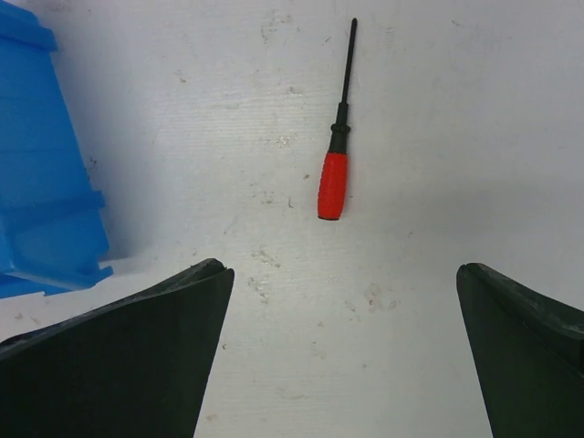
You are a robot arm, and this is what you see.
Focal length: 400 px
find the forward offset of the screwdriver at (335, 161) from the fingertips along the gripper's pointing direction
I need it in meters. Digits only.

0.164

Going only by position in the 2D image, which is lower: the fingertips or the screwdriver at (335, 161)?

the fingertips

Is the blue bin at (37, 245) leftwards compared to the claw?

yep

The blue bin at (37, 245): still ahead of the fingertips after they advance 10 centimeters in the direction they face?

nope

